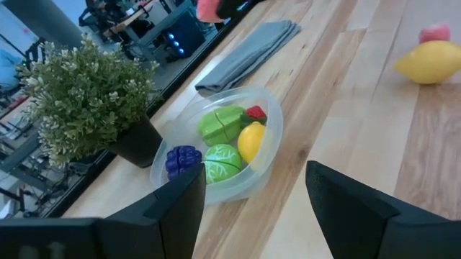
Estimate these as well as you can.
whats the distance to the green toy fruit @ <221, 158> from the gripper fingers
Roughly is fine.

Roughly 16 cm

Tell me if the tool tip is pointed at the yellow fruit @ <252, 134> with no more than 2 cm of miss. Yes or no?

No

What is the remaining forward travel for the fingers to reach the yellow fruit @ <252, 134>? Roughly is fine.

Roughly 16 cm

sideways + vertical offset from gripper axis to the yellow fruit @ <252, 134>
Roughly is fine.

Right: 1 cm, then down: 4 cm

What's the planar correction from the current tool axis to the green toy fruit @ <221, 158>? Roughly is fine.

Left: 2 cm, then down: 6 cm

